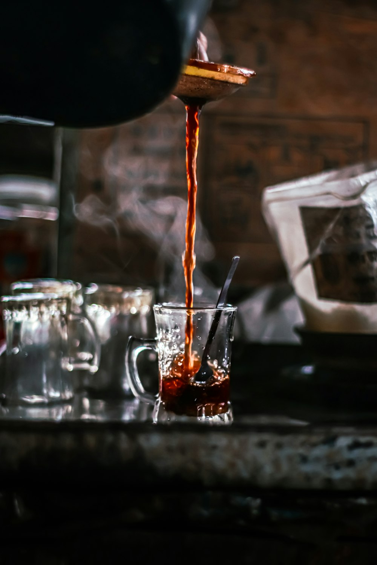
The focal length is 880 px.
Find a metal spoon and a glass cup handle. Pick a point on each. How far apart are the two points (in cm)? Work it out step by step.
Metal spoon: pixel (220, 304), depth: about 74.2 cm
Glass cup handle: pixel (133, 367), depth: about 77.0 cm
Difference in the image plane: about 9.4 cm
Depth difference = 77.0 - 74.2 = 2.8 cm
Straight-line distance = sqrt(difference in the image plane^2 + depth difference^2) = sqrt(9.4^2 + 2.8^2) = 9.8 cm
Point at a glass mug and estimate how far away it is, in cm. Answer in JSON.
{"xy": [186, 365], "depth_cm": 71.9}
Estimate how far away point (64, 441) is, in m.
0.622
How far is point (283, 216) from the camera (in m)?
0.938
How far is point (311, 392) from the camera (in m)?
0.824
